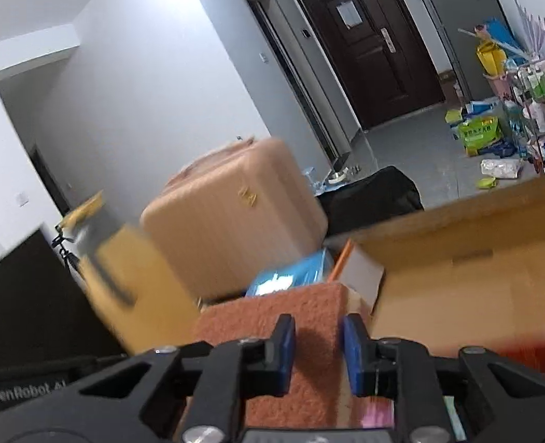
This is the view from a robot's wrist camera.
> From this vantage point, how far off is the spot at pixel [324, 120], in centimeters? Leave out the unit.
399.1
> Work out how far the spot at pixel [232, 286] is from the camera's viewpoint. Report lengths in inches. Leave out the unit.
28.8
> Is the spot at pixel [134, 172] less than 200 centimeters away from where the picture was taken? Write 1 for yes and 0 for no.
0
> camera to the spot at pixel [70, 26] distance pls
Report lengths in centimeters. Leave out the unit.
308.7
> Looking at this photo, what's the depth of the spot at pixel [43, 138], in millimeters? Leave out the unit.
3905
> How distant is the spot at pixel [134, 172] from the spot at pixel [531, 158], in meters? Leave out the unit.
3.345
